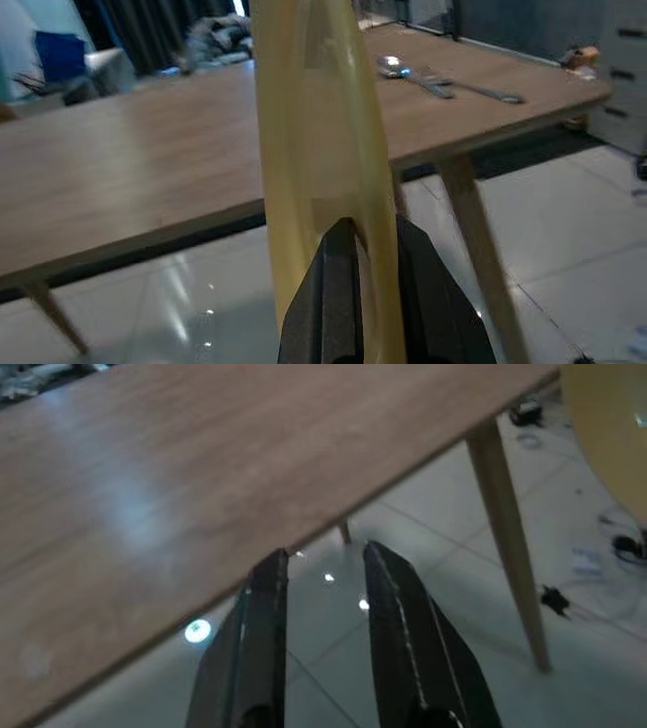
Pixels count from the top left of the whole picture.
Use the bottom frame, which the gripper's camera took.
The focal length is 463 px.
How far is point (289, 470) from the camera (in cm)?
37.6
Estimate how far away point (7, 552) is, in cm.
37.7
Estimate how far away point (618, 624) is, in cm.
88.6
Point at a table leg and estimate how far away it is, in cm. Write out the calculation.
Pixel: (506, 536)
Edges: (498, 551), (528, 543)
Span in pixels = sqrt((528 - 498)^2 + (551 - 543)^2) = 31 px
Real span ≈ 4.2 cm
Distance from the camera = focal length * real span / span in pixels = 463 * 4.2 / 31 = 62.7 cm
